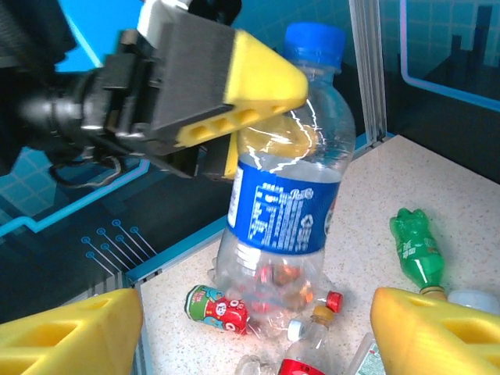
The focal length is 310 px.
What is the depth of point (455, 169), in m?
0.61
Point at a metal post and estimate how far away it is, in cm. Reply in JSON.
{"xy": [367, 70], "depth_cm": 68.5}
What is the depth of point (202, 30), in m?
0.13
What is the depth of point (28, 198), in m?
0.56
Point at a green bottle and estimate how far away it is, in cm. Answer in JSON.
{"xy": [414, 250], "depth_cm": 45.5}
